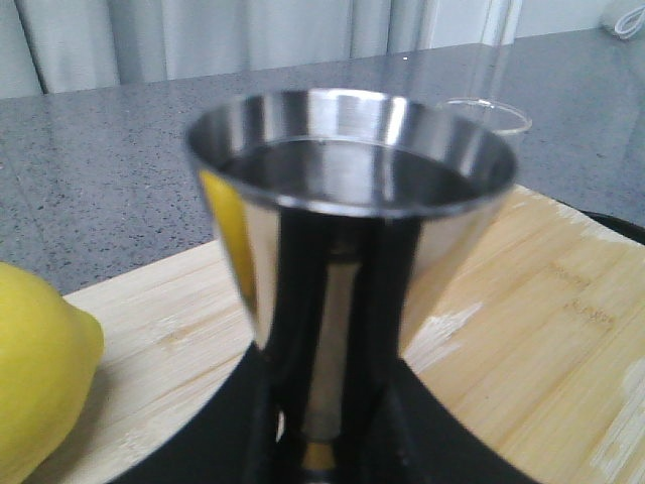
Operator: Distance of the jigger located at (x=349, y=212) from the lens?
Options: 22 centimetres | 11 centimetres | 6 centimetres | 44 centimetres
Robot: 6 centimetres
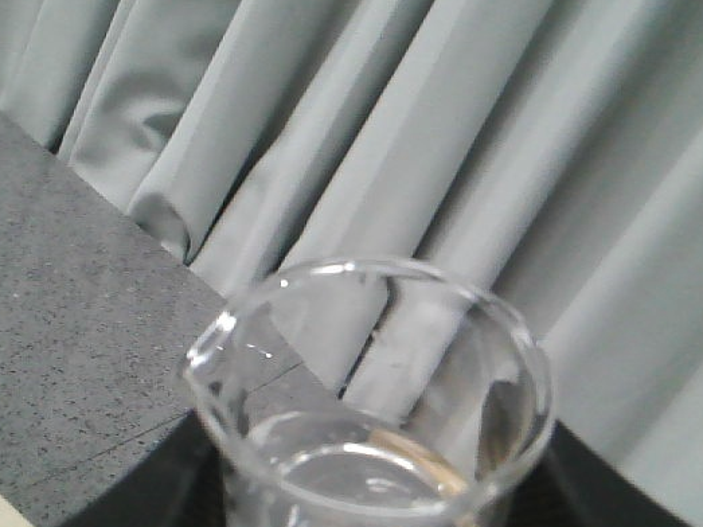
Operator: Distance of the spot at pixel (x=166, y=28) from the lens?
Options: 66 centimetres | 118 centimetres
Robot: 66 centimetres
